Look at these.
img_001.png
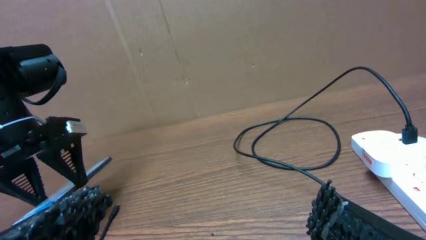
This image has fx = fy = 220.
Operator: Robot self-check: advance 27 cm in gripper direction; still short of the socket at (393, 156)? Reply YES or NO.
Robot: NO
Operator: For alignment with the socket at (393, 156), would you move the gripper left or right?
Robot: right
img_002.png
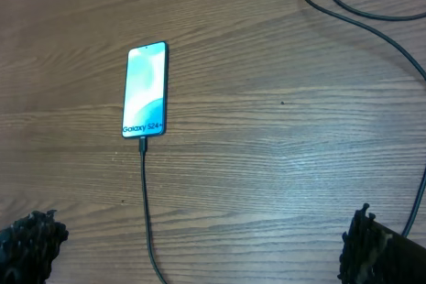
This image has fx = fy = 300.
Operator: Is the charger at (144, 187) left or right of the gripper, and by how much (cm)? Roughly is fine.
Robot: left 9 cm
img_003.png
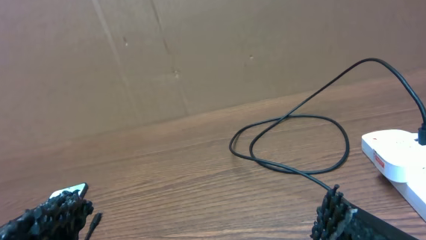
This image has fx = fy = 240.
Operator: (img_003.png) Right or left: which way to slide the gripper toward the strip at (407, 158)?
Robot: right
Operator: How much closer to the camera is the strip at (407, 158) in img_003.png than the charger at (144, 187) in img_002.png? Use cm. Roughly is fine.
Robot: 18 cm
